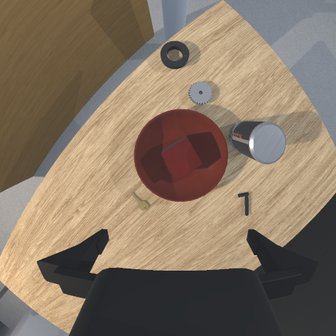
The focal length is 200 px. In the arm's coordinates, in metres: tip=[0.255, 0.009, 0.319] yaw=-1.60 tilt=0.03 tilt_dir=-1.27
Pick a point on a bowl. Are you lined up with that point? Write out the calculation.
Bowl: pixel (169, 134)
Spot straight below the gripper: (173, 164)
Offset right in the picture ≈ -0.006 m
Offset up in the picture ≈ 0.049 m
Picture right, in the arm's axes = (cos(yaw), sin(yaw)) = (cos(-1.60), sin(-1.60)) = (-0.029, -1.000)
Picture up, in the arm's axes = (-sin(yaw), cos(yaw)) = (1.000, -0.029)
Move = offset right * picture right + offset up * picture up = -0.006 * (-0.029, -1.000) + 0.049 * (1.000, -0.029) = (0.049, 0.005) m
Goal = tip + move = (0.255, 0.009) + (0.049, 0.005) = (0.304, 0.014) m
Distance to move = sqrt(0.049^2 + 0.005^2) = 0.049 m
Lined up (within 0.02 m)? 0.049 >= 0.02, so no
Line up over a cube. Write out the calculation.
Cube: pixel (181, 157)
Spot straight below the gripper: (173, 164)
Offset right in the picture ≈ 0.013 m
Offset up in the picture ≈ 0.012 m
Picture right, in the arm's axes = (cos(yaw), sin(yaw)) = (cos(-1.60), sin(-1.60)) = (-0.029, -1.000)
Picture up, in the arm's axes = (-sin(yaw), cos(yaw)) = (1.000, -0.029)
Move = offset right * picture right + offset up * picture up = 0.013 * (-0.029, -1.000) + 0.012 * (1.000, -0.029) = (0.012, -0.013) m
Goal = tip + move = (0.255, 0.009) + (0.012, -0.013) = (0.267, -0.004) m
Distance to move = sqrt(0.012^2 + (-0.013)^2) = 0.018 m
Lined up already (within 0.02 m)? 0.018 < 0.02, so yes
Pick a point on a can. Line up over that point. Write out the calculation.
Can: pixel (259, 140)
Spot straight below the gripper: (173, 164)
Offset right in the picture ≈ 0.126 m
Offset up in the picture ≈ 0.049 m
Picture right, in the arm's axes = (cos(yaw), sin(yaw)) = (cos(-1.60), sin(-1.60)) = (-0.029, -1.000)
Picture up, in the arm's axes = (-sin(yaw), cos(yaw)) = (1.000, -0.029)
Move = offset right * picture right + offset up * picture up = 0.126 * (-0.029, -1.000) + 0.049 * (1.000, -0.029) = (0.045, -0.127) m
Goal = tip + move = (0.255, 0.009) + (0.045, -0.127) = (0.300, -0.118) m
Distance to move = sqrt(0.045^2 + (-0.127)^2) = 0.135 m
Lined up already (within 0.02 m)? 0.135 >= 0.02, so no
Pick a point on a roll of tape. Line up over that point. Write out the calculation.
Roll of tape: pixel (175, 47)
Spot straight below the gripper: (173, 164)
Offset right in the picture ≈ 0.004 m
Offset up in the picture ≈ 0.225 m
Picture right, in the arm's axes = (cos(yaw), sin(yaw)) = (cos(-1.60), sin(-1.60)) = (-0.029, -1.000)
Picture up, in the arm's axes = (-sin(yaw), cos(yaw)) = (1.000, -0.029)
Move = offset right * picture right + offset up * picture up = 0.004 * (-0.029, -1.000) + 0.225 * (1.000, -0.029) = (0.225, -0.011) m
Goal = tip + move = (0.255, 0.009) + (0.225, -0.011) = (0.480, -0.002) m
Distance to move = sqrt(0.225^2 + (-0.011)^2) = 0.225 m
Lined up already (within 0.02 m)? 0.225 >= 0.02, so no
